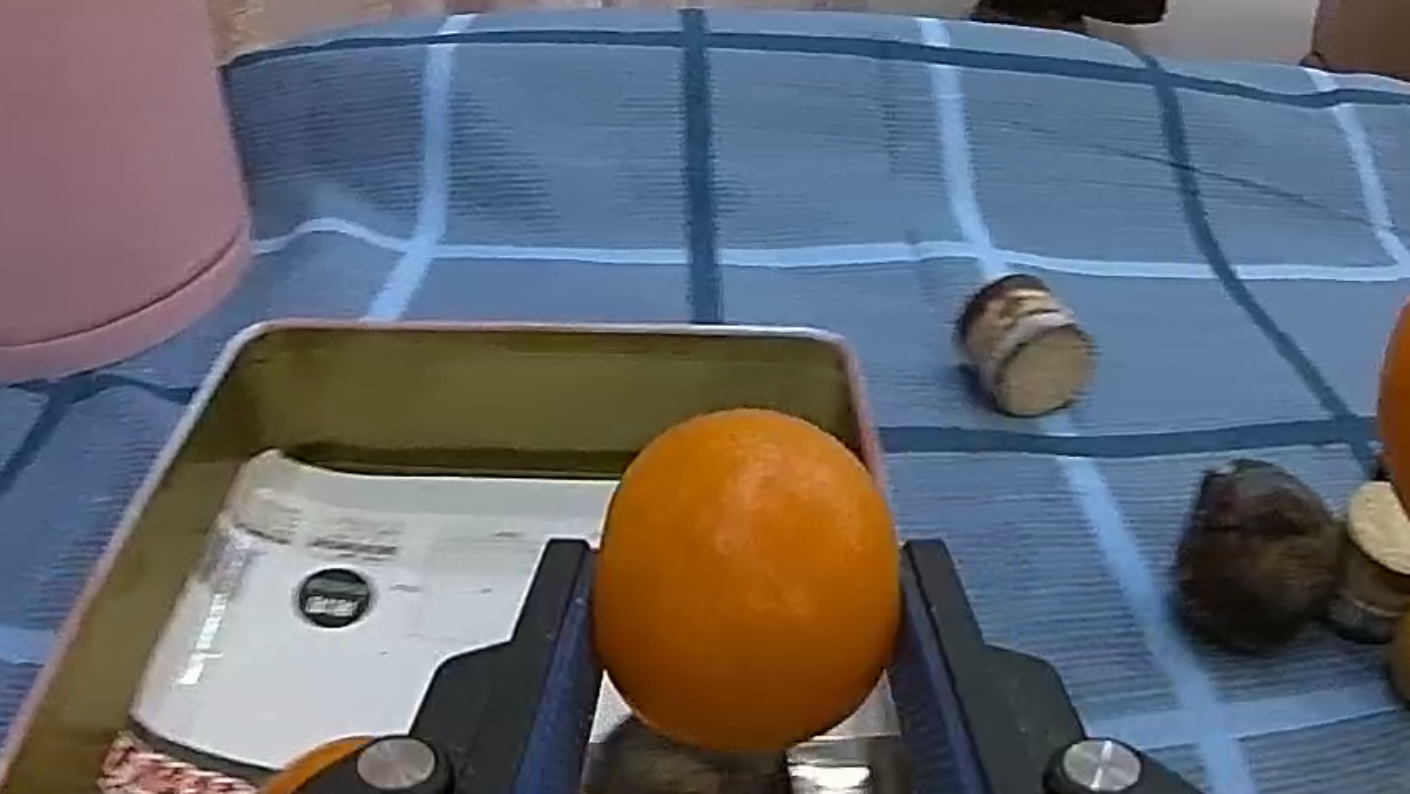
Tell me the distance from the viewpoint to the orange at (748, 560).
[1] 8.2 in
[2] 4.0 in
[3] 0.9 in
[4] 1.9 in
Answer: 2
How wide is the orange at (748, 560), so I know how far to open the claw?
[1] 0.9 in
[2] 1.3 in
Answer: 2
